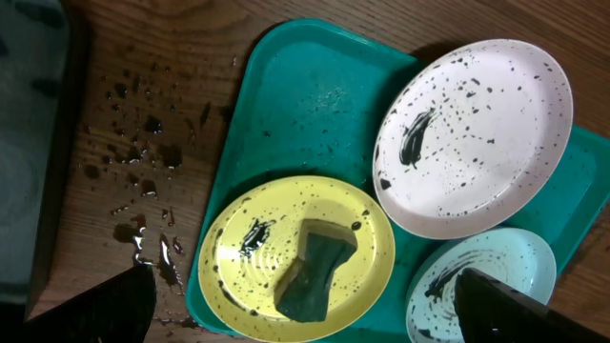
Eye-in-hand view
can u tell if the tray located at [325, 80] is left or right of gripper right
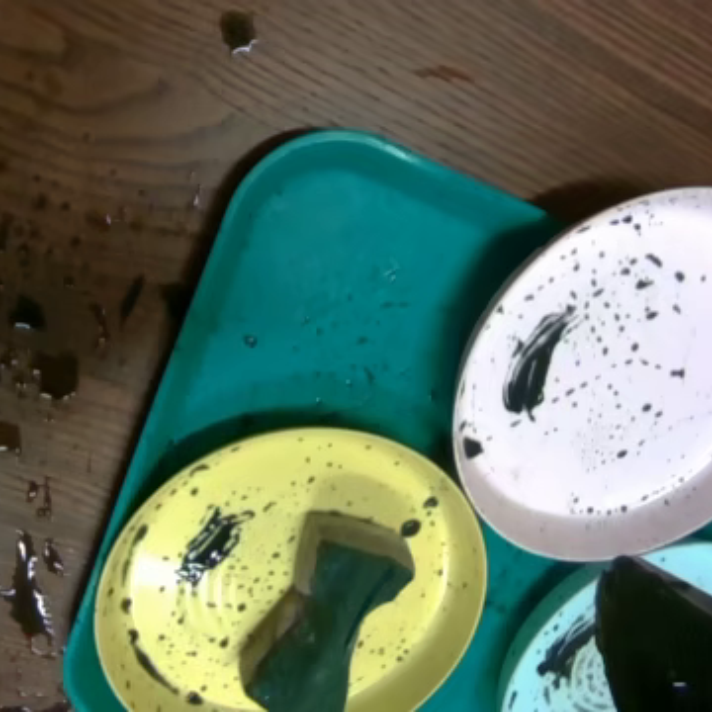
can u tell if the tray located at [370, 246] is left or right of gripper right
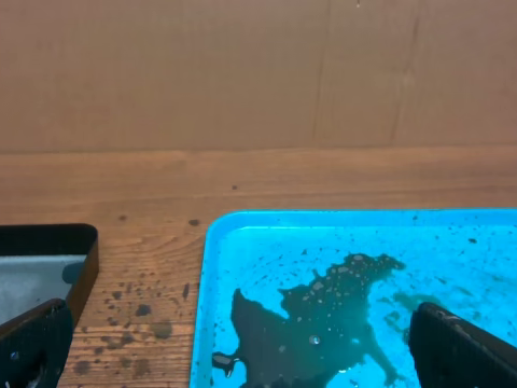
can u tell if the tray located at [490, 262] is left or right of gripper right
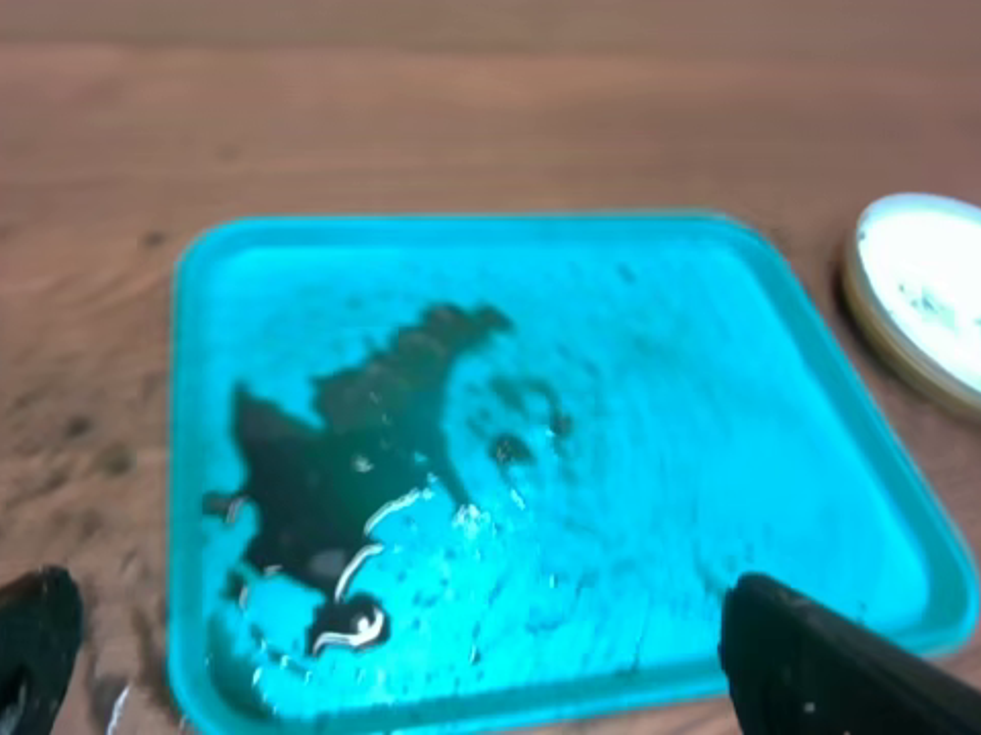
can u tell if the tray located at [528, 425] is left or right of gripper right
